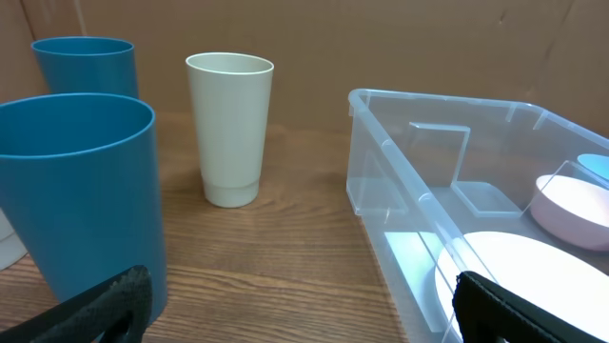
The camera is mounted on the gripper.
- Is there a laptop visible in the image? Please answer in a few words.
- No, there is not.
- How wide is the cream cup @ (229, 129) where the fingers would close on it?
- Looks like 7.4 cm.
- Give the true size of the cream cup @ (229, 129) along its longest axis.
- Maybe 18.1 cm.
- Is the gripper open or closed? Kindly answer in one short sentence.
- The gripper is open.
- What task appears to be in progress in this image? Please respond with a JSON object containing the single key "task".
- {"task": "sorting or putting away tableware on a wooden table"}
